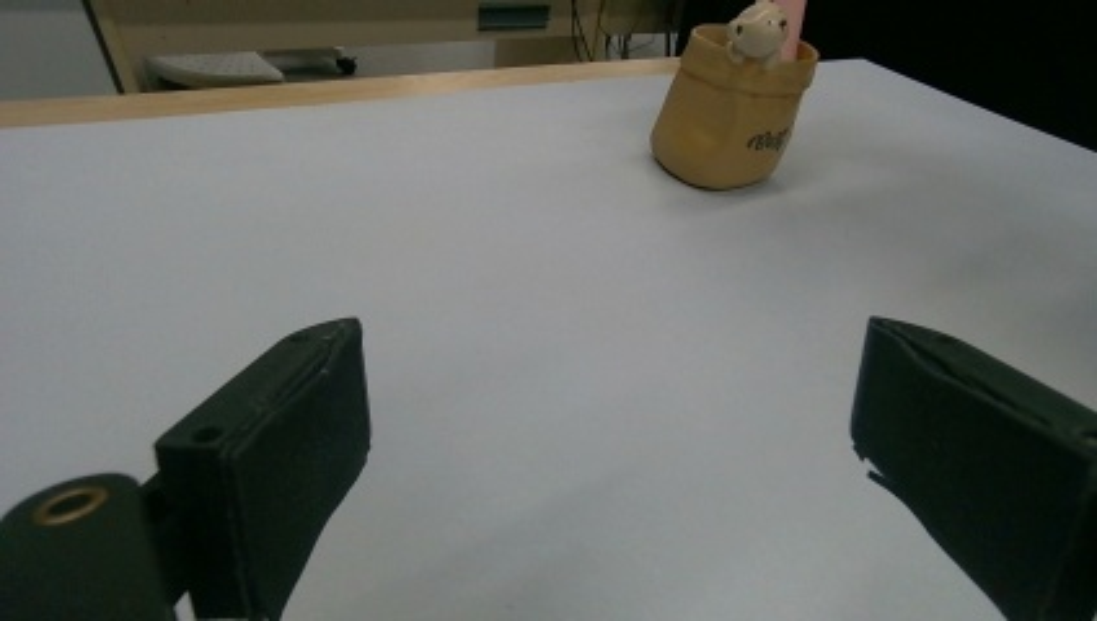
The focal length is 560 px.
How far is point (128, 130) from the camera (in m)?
0.31
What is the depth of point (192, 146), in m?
0.31
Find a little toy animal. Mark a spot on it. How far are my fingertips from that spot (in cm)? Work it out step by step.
Where the fingertips would meet: pixel (597, 347), depth ≈ 11.4 cm
Little toy animal: pixel (749, 32), depth ≈ 27.8 cm
Ahead = object depth − fingertip depth = 27.8 − 11.4 = 16.4 cm
Right of the fingertips ≈ 9.0 cm
Down from the fingertips ≈ -14.6 cm
Straight-line distance = √(ahead² + right² + down²) = √(16.4² + 9.0² + (-14.6)²) = 23.7 cm
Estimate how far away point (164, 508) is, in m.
0.06
